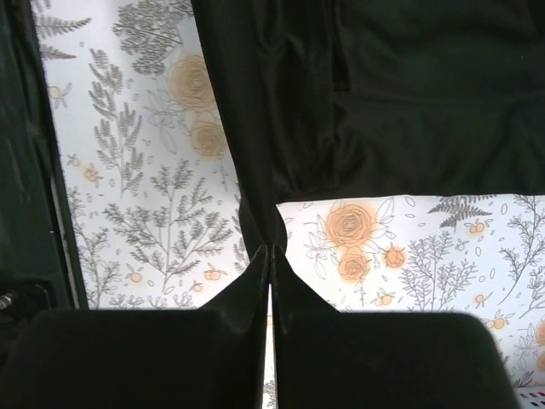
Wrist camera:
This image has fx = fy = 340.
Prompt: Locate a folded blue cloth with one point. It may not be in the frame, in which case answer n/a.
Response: n/a

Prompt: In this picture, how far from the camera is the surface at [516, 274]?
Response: The depth is 32.8 centimetres.

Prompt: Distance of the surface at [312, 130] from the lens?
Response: Approximately 25.6 centimetres.

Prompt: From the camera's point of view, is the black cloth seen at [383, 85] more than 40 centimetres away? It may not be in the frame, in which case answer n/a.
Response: No.

